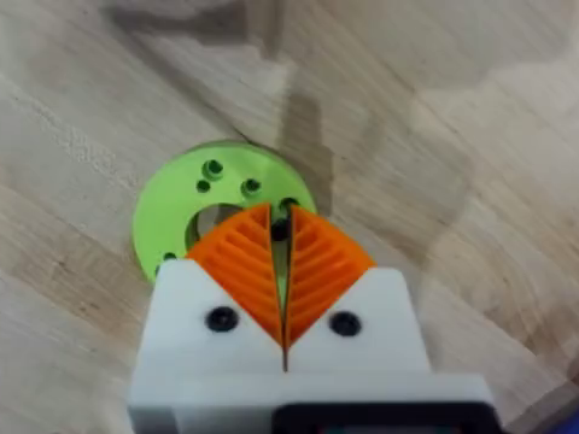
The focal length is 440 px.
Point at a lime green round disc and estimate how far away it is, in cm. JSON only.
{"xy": [227, 172], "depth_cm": 19.9}
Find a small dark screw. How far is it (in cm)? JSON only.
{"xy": [345, 324], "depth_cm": 14.0}
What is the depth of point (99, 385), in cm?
25.8
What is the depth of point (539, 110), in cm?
21.1
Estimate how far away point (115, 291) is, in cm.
23.9
